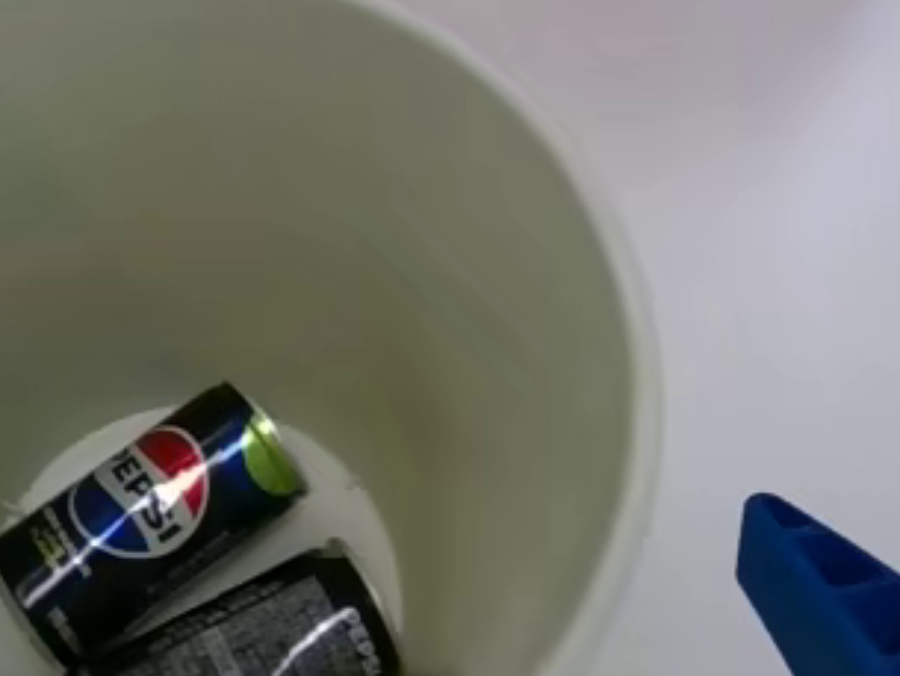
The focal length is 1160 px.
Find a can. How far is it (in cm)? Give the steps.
Position in the image: (107, 550)
Endpoints: (20, 613), (275, 432)
Apparent span = √((275 - 20)² + (613 - 432)²) = 313 px
Real span ≈ 10.2 cm
Distance = focal length × real span / apparent span = 1160 × 10.2 / 313 = 37.8 cm
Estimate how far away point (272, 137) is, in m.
0.322
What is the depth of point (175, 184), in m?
0.343
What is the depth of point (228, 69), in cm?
30.5
